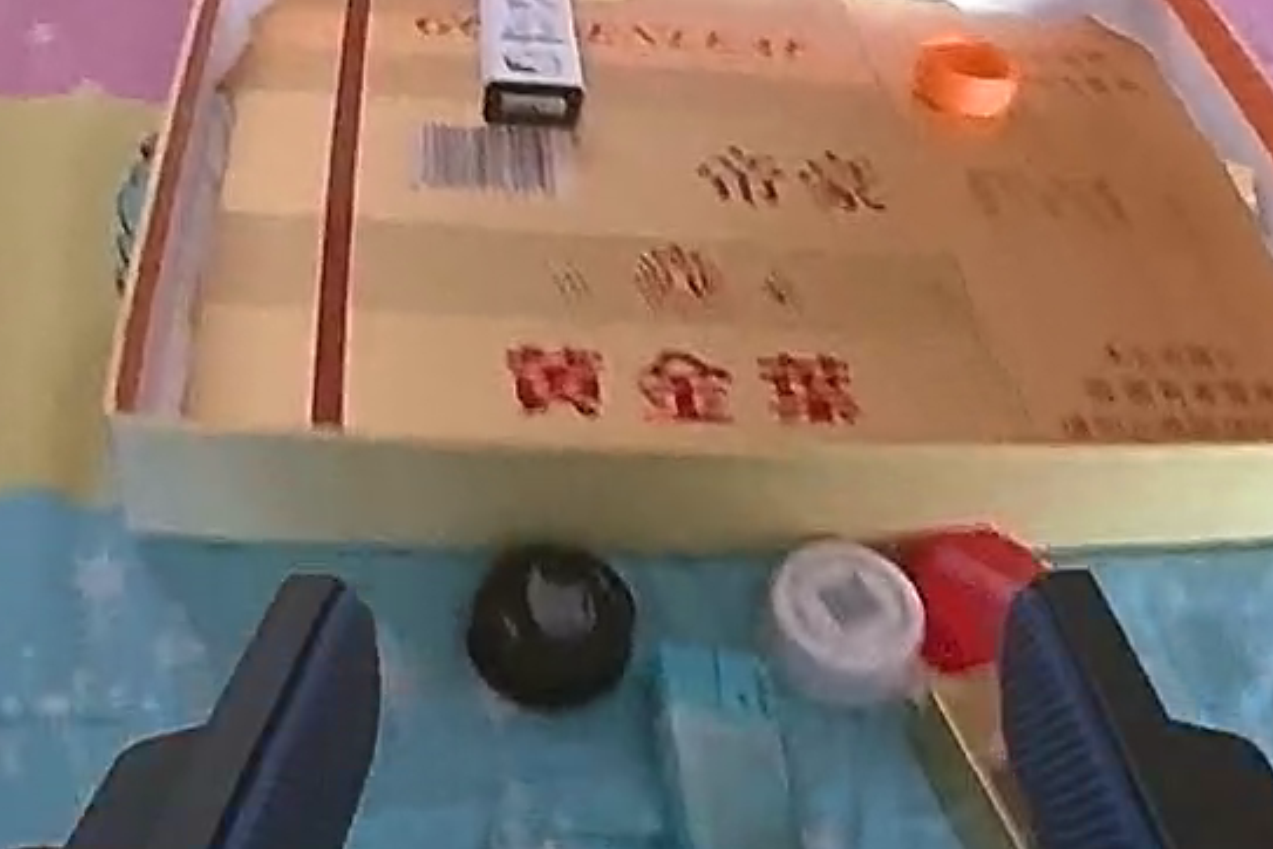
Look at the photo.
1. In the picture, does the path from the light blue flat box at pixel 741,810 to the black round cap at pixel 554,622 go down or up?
up
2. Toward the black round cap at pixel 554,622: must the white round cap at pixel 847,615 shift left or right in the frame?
left
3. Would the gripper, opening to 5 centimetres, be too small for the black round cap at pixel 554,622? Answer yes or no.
no
